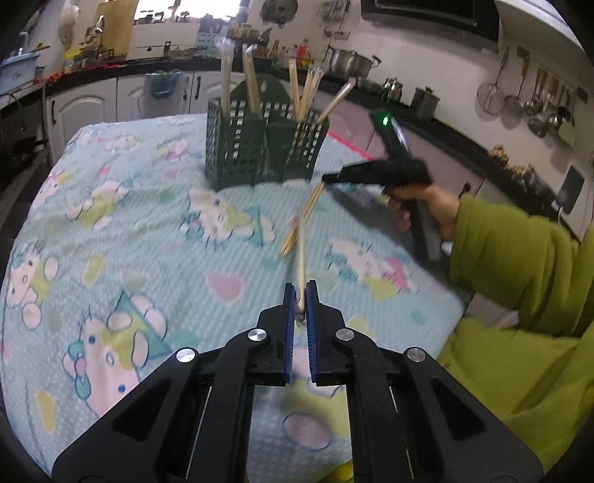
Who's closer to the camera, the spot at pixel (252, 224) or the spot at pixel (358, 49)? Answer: spot at pixel (252, 224)
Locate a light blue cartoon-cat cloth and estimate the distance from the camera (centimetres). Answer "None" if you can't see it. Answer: (129, 223), 21cm
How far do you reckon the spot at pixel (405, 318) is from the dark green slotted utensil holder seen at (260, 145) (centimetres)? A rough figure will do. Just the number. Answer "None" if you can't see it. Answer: 28
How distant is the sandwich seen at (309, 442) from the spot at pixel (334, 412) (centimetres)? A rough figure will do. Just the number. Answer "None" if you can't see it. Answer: None
